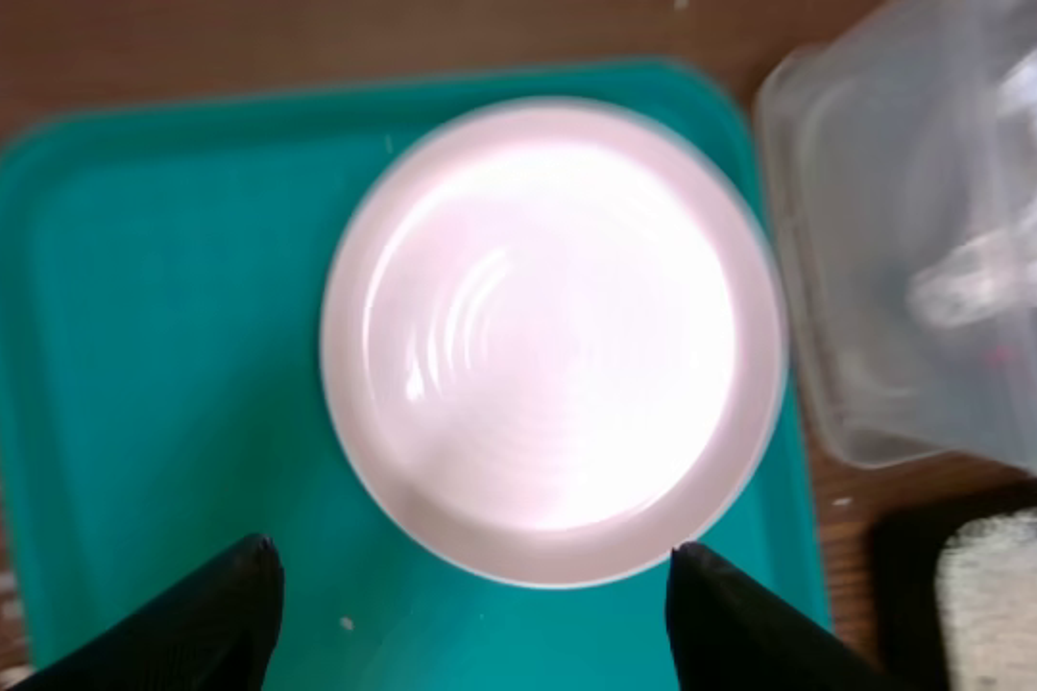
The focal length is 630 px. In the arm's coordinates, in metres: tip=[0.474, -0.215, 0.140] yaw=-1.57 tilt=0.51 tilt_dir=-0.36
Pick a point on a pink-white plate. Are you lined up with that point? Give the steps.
Pink-white plate: at (554, 329)
Going straight down, the gripper lands at: (400, 441)
Error right in the picture ≈ 0.062 m
Error up in the picture ≈ 0.043 m
Picture right, in the arm's axes = (cos(yaw), sin(yaw)) = (cos(-1.57), sin(-1.57)) = (0.001, -1.000)
Picture up, in the arm's axes = (-sin(yaw), cos(yaw)) = (1.000, 0.001)
Move = error right × picture right + error up × picture up = 0.062 × (0.001, -1.000) + 0.043 × (1.000, 0.001) = (0.043, -0.062) m
Goal = tip + move = (0.474, -0.215) + (0.043, -0.062) = (0.517, -0.277) m
Distance to move = √(0.043² + (-0.062)²) = 0.075 m
Lined up (within 0.02 m)? 0.075 ≥ 0.02, so no
